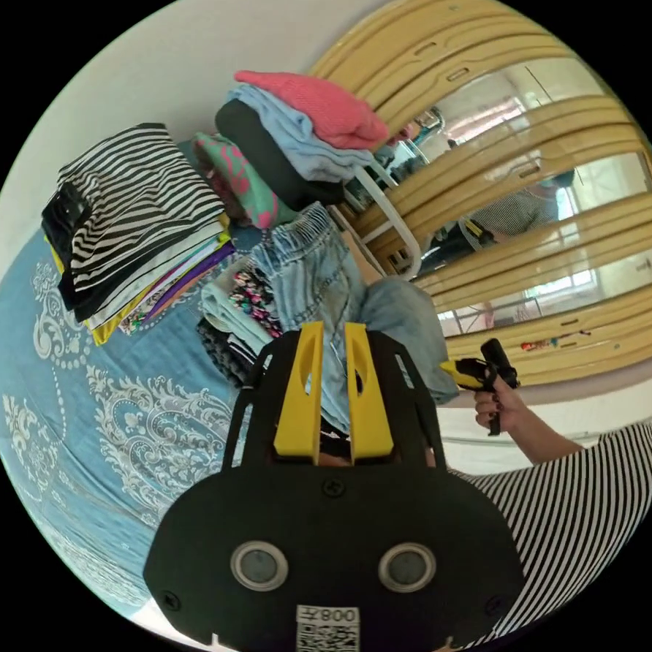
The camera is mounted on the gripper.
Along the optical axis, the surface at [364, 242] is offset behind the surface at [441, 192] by 243 mm.
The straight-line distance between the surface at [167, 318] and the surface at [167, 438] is 295 mm.
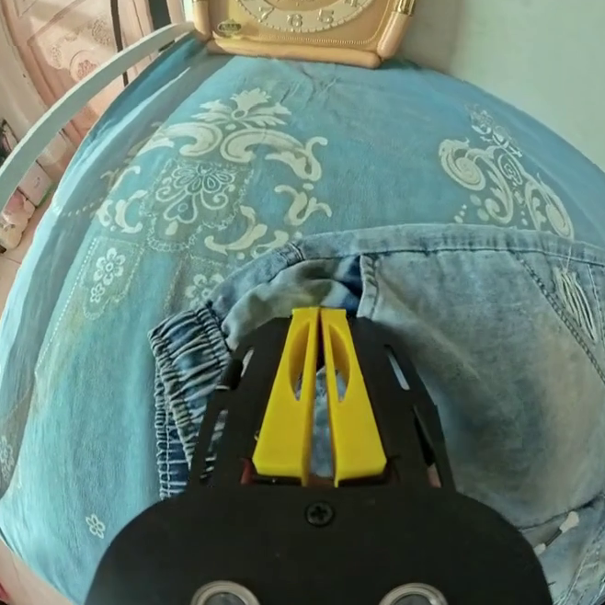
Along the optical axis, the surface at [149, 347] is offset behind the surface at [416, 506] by 157 mm.
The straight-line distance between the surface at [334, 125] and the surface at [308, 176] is 108 mm.
